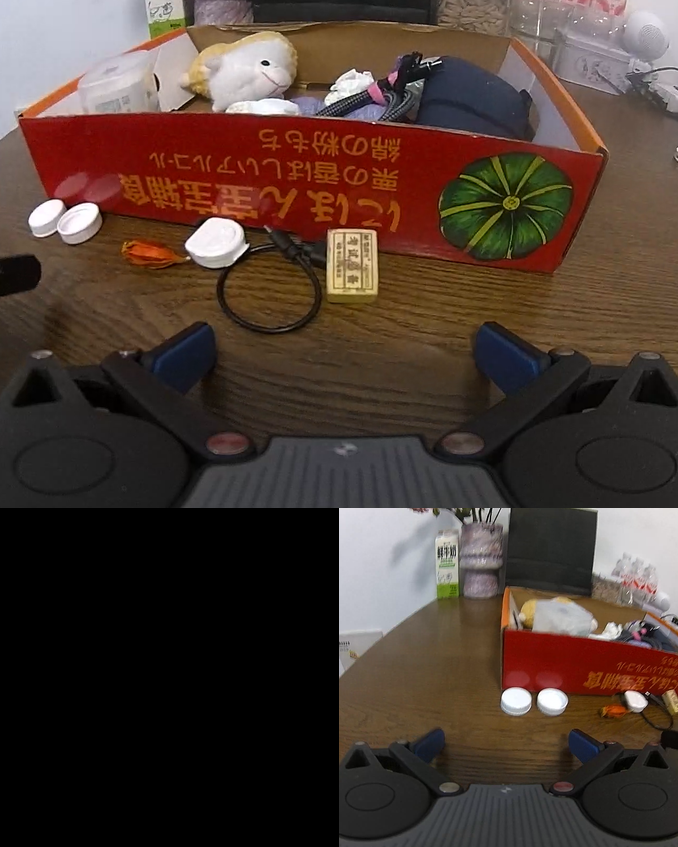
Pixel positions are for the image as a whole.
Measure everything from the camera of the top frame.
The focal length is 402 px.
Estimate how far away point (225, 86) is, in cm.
26.7
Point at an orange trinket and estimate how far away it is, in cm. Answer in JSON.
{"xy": [150, 255], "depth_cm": 18.0}
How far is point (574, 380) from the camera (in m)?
0.074
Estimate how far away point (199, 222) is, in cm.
20.5
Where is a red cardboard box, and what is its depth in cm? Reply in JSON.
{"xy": [238, 182], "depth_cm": 18.1}
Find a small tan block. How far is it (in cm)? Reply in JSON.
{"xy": [351, 265], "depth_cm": 16.9}
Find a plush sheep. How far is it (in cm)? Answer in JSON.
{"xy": [244, 68], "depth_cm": 26.6}
